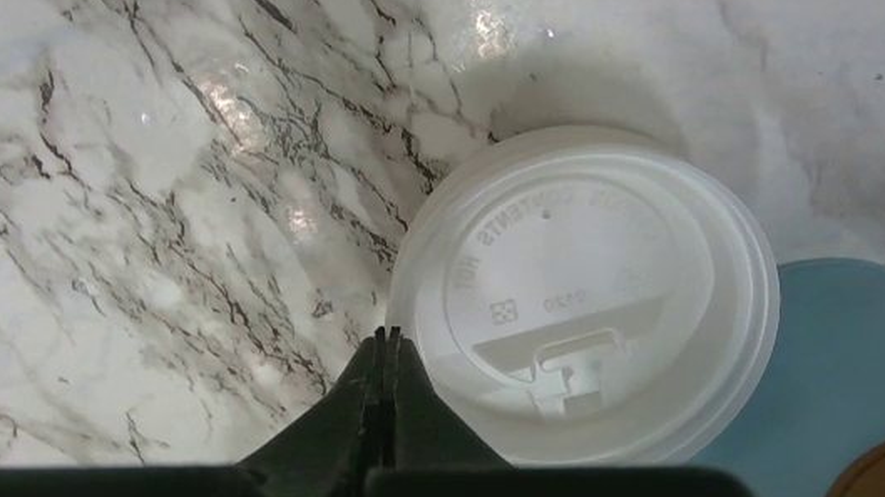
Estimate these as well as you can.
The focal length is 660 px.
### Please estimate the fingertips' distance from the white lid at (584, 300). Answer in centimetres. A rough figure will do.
It measures 6 centimetres.

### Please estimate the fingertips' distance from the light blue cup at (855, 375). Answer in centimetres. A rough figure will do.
It measures 12 centimetres.

